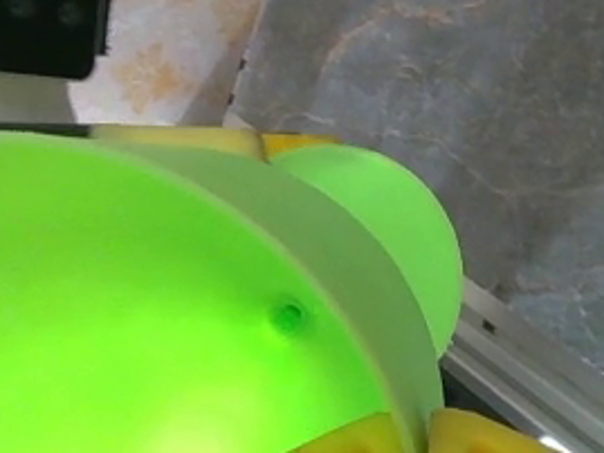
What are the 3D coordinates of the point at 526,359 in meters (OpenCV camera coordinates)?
(0.110, 0.065, 0.428)

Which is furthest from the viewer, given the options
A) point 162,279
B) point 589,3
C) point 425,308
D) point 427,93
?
point 427,93

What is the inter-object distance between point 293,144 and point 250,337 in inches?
5.05

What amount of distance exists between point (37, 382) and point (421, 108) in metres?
0.385

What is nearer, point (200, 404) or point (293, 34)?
point (200, 404)

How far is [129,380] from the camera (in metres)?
0.147

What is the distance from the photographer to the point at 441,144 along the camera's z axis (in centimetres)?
48.4

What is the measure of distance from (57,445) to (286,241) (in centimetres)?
7.4

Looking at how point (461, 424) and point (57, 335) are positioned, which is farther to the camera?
point (57, 335)

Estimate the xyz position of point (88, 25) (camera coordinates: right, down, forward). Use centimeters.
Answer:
(-6.7, -6.4, 28.7)

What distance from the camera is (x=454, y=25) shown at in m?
0.482

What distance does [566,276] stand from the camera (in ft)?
1.341

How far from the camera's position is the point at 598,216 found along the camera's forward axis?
39.6cm

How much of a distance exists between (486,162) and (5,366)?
1.150 ft

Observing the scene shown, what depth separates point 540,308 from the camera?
0.421 meters

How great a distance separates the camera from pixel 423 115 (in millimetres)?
498

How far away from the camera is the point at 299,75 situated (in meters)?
0.601

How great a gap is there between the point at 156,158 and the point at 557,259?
1.137 feet

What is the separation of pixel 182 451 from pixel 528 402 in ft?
1.020

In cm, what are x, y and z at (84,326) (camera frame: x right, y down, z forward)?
(-3.2, 1.5, 14.0)

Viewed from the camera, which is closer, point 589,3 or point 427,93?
point 589,3

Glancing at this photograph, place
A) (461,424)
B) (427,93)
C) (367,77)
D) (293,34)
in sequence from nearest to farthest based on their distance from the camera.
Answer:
(461,424) → (427,93) → (367,77) → (293,34)

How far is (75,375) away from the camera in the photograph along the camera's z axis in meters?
0.144
